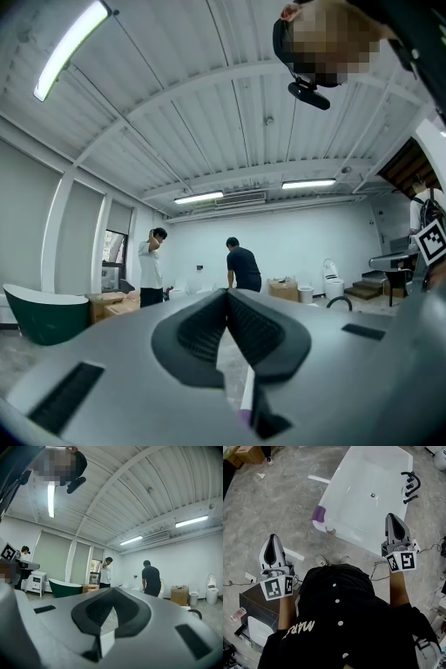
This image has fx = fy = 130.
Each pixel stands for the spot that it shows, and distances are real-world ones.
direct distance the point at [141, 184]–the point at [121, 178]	0.49 m
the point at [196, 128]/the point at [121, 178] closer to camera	the point at [196, 128]
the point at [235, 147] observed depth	2.01 m
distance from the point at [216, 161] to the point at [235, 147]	0.47 m
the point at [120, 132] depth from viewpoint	1.44 m
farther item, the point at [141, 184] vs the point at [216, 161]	the point at [141, 184]
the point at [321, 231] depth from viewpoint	3.24 m
